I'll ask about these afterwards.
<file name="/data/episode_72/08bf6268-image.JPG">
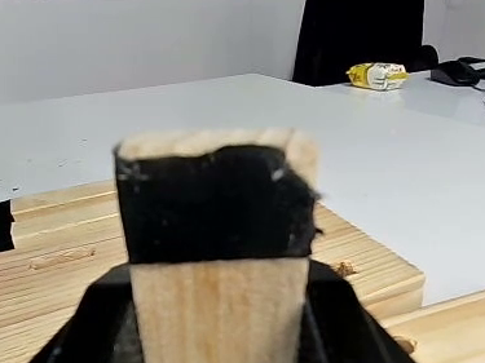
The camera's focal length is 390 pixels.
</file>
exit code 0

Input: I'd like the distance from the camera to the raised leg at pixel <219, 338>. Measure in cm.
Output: 6.9 centimetres
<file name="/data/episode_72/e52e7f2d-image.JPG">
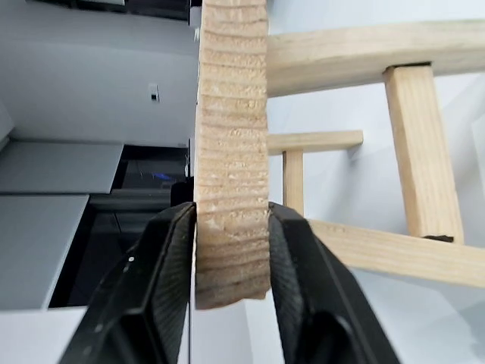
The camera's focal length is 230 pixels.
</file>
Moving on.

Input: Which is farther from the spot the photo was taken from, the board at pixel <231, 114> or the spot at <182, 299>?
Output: The board at pixel <231, 114>
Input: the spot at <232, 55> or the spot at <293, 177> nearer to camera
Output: The spot at <232, 55>
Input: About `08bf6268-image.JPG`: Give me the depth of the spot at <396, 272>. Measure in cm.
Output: 19.9 centimetres
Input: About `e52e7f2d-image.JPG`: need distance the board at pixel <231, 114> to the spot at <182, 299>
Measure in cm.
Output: 7.3 centimetres
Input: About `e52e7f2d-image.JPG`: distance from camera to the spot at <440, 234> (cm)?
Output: 10.4 centimetres
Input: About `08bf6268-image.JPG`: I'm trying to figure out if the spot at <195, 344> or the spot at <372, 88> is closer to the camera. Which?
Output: The spot at <195, 344>
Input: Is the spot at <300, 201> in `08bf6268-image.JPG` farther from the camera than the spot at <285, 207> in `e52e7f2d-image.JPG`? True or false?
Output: False
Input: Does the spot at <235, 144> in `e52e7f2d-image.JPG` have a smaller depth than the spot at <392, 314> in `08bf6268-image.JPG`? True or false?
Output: True
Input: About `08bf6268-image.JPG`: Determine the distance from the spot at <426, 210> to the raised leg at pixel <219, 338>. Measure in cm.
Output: 26.6 centimetres
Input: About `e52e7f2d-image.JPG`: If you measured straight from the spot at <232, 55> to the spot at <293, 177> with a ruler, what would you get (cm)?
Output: 17.3 centimetres
